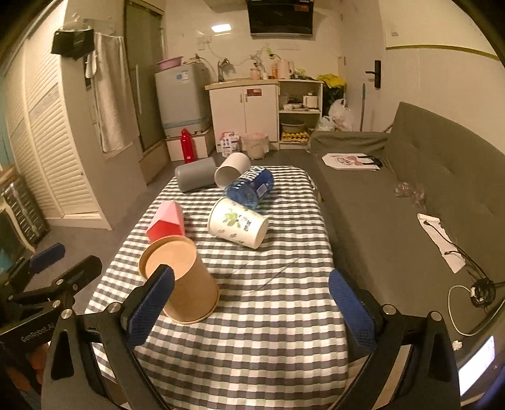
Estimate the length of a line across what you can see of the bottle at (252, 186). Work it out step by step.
Actual size: about 6.1 cm
Endpoints: (240, 176), (263, 196)
Apparent size = sqrt((263 - 240)^2 + (196 - 176)^2) = 30 px
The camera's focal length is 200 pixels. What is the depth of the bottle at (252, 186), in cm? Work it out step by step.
Distance from the camera = focal length * actual size / apparent size = 200 * 6.1 / 30 = 40.7 cm
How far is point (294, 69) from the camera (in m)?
1.804
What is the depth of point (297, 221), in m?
0.365
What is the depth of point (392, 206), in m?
0.693
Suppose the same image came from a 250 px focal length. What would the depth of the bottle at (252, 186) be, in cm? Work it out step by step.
Distance from the camera = focal length * actual size / apparent size = 250 * 6.1 / 30 = 50.8 cm
